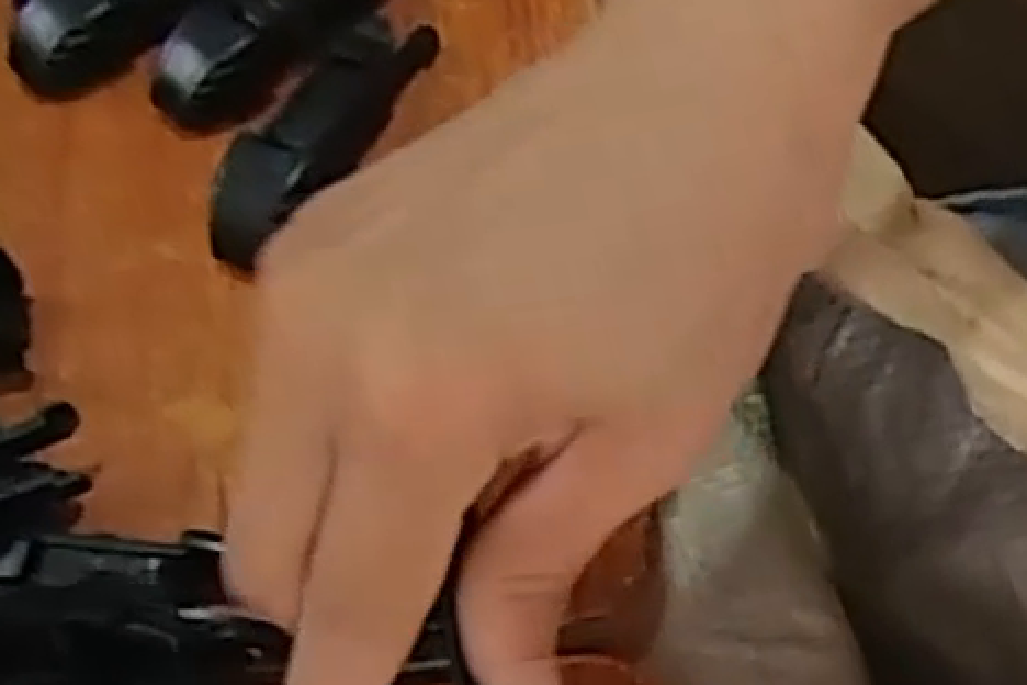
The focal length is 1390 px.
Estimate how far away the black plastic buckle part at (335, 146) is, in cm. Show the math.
Endpoints: (210, 246), (433, 29)
Real span ≈ 6.8 cm
Apparent span = sqrt((433 - 210)^2 + (246 - 29)^2) = 311 px
Depth = focal length * real span / apparent span = 1390 * 6.8 / 311 = 30.4 cm
